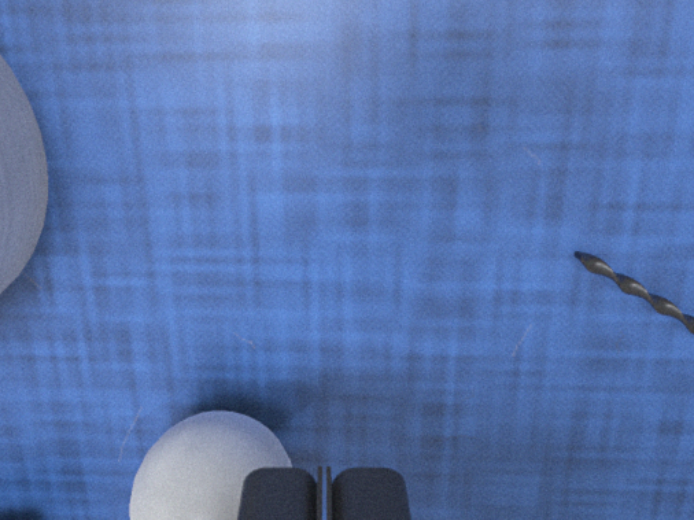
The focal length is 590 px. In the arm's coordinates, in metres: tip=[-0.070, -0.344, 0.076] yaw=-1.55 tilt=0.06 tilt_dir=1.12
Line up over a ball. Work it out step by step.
Ball: at (203, 467)
Where the gripper would land: (333, 348)
Gap right in the picture ≈ -0.028 m
Gap up in the picture ≈ -0.012 m
Picture right, in the arm's axes = (cos(yaw), sin(yaw)) = (cos(-1.55), sin(-1.55)) = (0.021, -1.000)
Picture up, in the arm's axes = (-sin(yaw), cos(yaw)) = (1.000, 0.021)
Move = gap right × picture right + gap up × picture up = -0.028 × (0.021, -1.000) + (-0.012) × (1.000, 0.021) = (-0.013, 0.028) m
New position = tip + move = (-0.070, -0.344) + (-0.013, 0.028) = (-0.083, -0.316) m
Length of the move = √((-0.013)² + 0.028²) = 0.031 m
Lined up before moving (within 0.02 m)? 0.031 ≥ 0.02, so no
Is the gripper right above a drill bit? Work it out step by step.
Drill bit: at (674, 312)
Where the gripper would land: (333, 348)
Gap right in the picture ≈ 0.082 m
Gap up in the picture ≈ 0.014 m
Picture right, in the arm's axes = (cos(yaw), sin(yaw)) = (cos(-1.55), sin(-1.55)) = (0.021, -1.000)
Picture up, in the arm's axes = (-sin(yaw), cos(yaw)) = (1.000, 0.021)
Move = gap right × picture right + gap up × picture up = 0.082 × (0.021, -1.000) + 0.014 × (1.000, 0.021) = (0.016, -0.082) m
New position = tip + move = (-0.070, -0.344) + (0.016, -0.082) = (-0.054, -0.426) m
Length of the move = √(0.016² + (-0.082)²) = 0.084 m
Lined up (within 0.02 m)? 0.084 ≥ 0.02, so no
